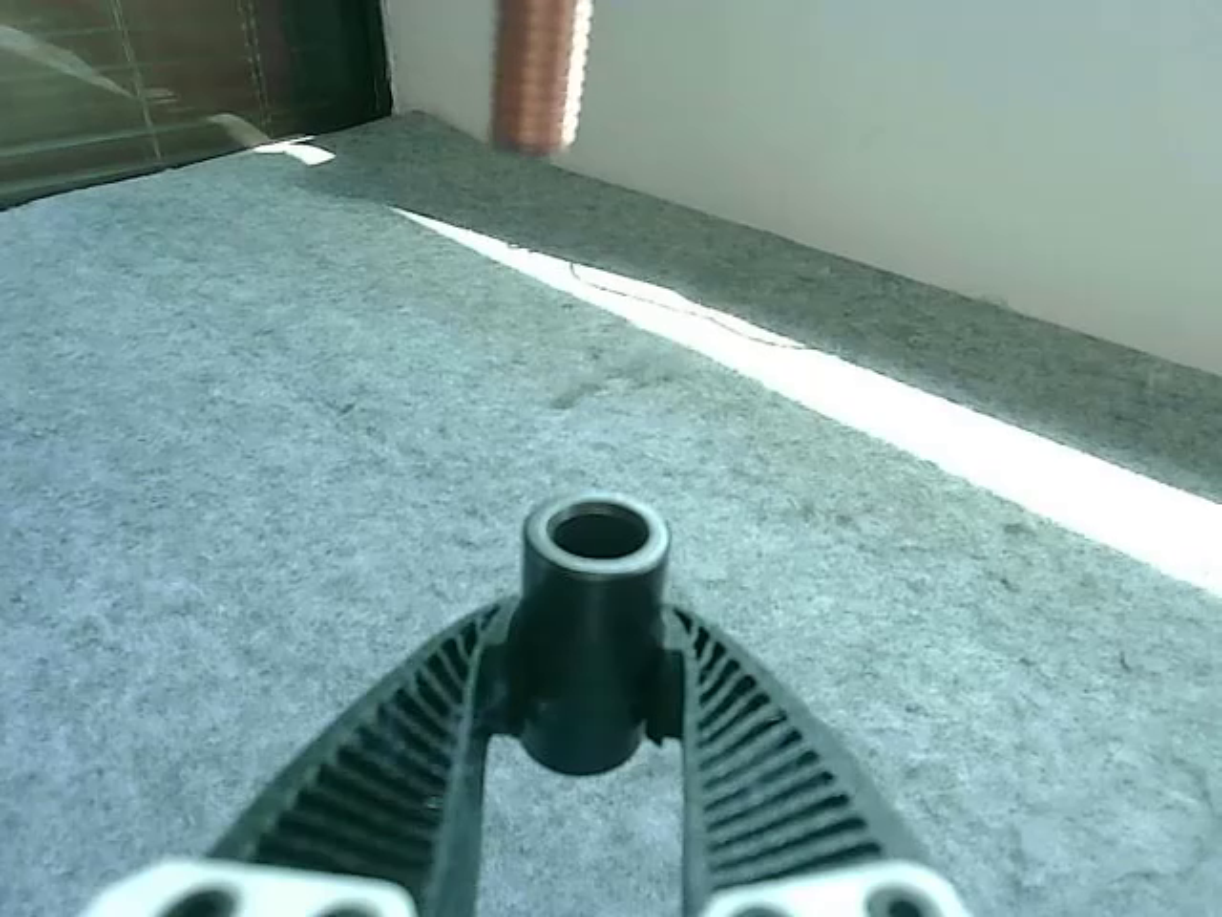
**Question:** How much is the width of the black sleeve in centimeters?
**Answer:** 2.1 cm.

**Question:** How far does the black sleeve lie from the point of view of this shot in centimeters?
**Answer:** 11.0 cm.

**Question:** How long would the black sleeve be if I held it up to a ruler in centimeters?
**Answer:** 3.9 cm.

